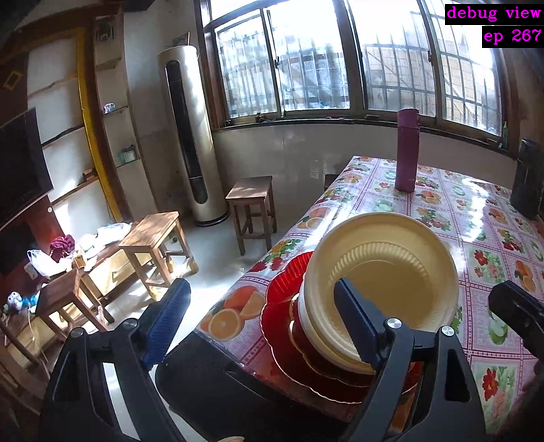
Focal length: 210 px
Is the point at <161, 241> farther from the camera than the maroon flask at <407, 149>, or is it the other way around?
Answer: point at <161, 241>
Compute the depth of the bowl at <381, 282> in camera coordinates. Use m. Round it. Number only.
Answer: 0.18
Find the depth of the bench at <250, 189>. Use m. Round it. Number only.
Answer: 1.37
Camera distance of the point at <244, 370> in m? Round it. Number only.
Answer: 0.17
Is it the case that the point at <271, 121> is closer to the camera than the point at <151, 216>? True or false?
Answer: false
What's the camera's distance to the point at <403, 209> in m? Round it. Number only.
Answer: 0.39
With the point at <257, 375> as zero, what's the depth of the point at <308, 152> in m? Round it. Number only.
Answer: 1.35
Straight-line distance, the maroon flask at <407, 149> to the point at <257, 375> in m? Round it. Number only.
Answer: 0.55
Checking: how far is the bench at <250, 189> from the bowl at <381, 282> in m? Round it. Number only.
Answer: 1.24
